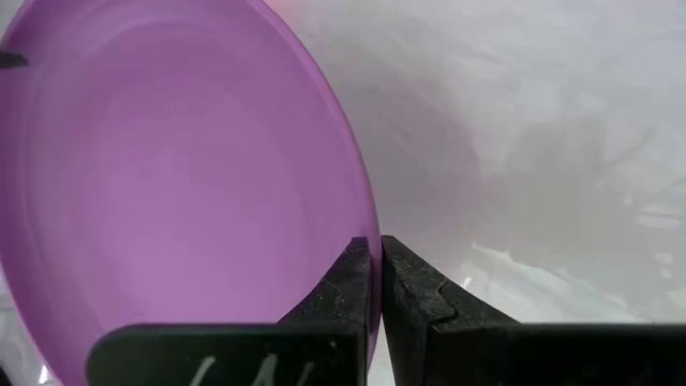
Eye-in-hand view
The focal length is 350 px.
Q1. Find the depth of the surface at (639,115). I need it in centimetres. Leave out the unit.
A1. 12.5

Q2. Say the depth of the surface at (323,133). I need it in centimetres. Leave out the unit.
A2. 11.2

Q3. Work out how far the surface at (601,70) is from the camera's viewpoint. I need it in centimetres. Leave out the unit.
A3. 13.0

Q4. please estimate depth for the surface at (396,213)
I need it in centimetres. Leave out the unit.
A4. 17.5

Q5. 30 centimetres — is the surface at (533,125) closer than that to the camera? True or false?
A5. True.

Q6. How far back from the lens is the surface at (448,299)? I need it in centimetres. Leave out the unit.
A6. 6.5

Q7. Is the surface at (253,65) nearer than 30 centimetres to the camera or not? True or false?
A7. True.

